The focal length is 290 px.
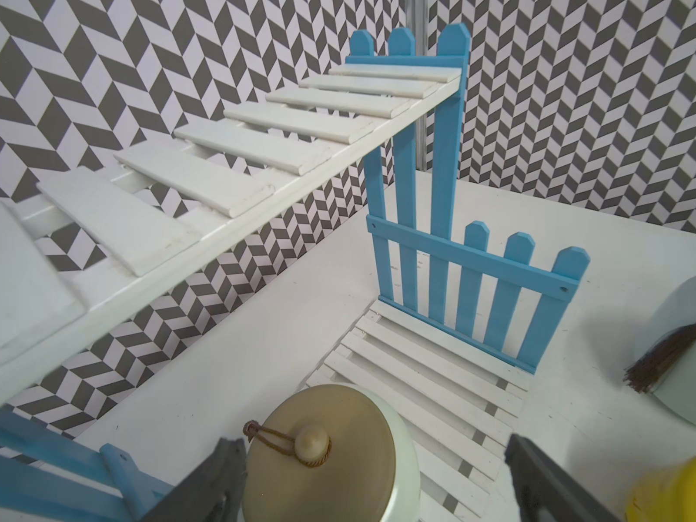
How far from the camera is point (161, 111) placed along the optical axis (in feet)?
1.131

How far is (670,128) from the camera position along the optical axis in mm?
448

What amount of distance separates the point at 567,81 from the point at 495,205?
0.711 feet

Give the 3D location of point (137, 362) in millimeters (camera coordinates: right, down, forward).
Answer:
(-288, 131, 404)

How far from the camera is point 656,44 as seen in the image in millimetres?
420

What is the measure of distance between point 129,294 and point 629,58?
2.214ft

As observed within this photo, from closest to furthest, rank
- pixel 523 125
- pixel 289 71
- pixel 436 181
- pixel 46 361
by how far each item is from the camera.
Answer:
pixel 46 361 → pixel 436 181 → pixel 289 71 → pixel 523 125

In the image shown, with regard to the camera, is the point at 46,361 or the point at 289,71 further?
the point at 289,71

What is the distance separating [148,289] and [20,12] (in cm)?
33.2

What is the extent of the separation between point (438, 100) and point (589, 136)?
518 mm

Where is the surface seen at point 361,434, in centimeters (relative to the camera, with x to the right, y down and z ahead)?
(1.0, 11.3, 19.6)

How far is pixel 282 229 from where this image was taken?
0.527 m

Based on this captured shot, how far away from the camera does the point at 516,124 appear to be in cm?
59.1

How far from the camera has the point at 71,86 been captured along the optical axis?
289 mm

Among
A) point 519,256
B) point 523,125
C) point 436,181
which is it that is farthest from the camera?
point 523,125

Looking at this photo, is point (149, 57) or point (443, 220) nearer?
point (443, 220)

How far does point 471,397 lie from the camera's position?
309mm

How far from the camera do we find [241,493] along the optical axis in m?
0.088

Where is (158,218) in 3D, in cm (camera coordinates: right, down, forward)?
(-6.3, -1.3, 10.1)

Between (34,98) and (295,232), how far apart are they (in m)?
0.341

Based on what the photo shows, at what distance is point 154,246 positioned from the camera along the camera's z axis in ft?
0.292

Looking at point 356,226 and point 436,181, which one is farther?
point 356,226

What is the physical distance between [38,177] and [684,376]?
0.618m
